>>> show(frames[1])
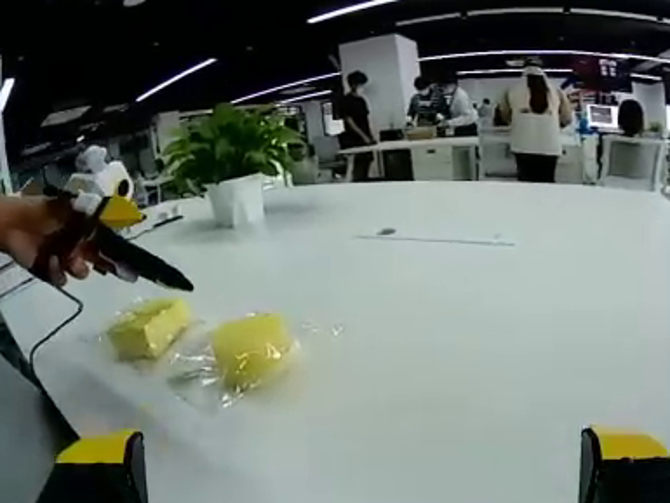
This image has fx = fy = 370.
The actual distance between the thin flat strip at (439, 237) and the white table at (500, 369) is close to 39.6 cm.
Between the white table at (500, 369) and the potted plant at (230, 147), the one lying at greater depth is the potted plant.
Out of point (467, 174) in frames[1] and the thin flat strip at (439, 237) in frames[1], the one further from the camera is point (467, 174) in frames[1].
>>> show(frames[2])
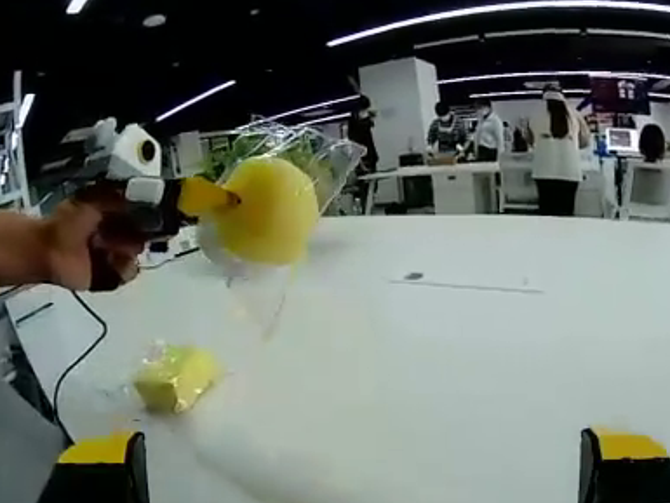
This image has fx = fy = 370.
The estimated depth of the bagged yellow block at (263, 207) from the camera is 26.6 cm.
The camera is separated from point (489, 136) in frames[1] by 307.0 cm.
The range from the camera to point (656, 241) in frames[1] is 48.0 cm.
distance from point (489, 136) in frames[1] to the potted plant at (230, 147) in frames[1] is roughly 289.3 cm
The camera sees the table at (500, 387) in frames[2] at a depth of 33.2 cm.
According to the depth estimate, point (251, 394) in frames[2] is 39.5 cm from the camera.
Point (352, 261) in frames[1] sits 59.3 cm from the camera.
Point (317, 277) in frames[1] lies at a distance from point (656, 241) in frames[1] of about 62.0 cm.
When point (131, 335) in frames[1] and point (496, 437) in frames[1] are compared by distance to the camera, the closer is point (496, 437) in frames[1].
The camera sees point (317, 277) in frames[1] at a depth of 55.0 cm.
